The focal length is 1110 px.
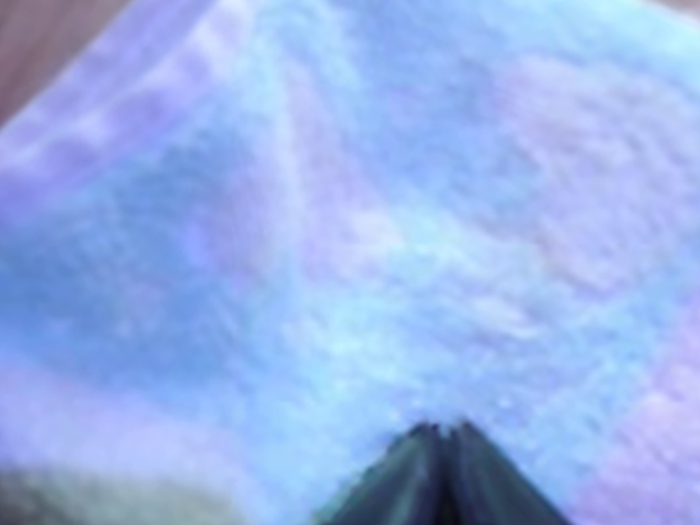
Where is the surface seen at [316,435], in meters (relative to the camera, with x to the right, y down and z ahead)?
(-0.004, 0.020, 0.131)

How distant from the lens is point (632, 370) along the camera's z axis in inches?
5.54

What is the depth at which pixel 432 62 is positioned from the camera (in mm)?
161

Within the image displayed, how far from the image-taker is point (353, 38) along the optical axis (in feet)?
0.532

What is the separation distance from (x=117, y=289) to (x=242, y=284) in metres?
0.015

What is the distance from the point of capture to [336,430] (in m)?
0.132

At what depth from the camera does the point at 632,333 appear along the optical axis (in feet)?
0.470

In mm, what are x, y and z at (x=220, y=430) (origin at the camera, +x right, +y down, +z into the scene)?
(-15, 19, 130)

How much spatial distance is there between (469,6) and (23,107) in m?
0.066

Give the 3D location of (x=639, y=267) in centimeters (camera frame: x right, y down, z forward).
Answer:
(3.9, 0.1, 14.8)

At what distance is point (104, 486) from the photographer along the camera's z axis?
0.408 feet

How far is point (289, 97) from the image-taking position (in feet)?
0.508

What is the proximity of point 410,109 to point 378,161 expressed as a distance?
0.010m

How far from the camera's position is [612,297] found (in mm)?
145

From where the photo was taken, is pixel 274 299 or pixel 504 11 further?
pixel 504 11

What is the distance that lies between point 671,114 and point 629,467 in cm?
5.3

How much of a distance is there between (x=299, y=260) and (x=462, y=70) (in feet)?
0.130

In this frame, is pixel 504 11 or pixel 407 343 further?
pixel 504 11

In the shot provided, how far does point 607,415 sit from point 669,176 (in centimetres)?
3.7

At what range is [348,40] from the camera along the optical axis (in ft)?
0.532
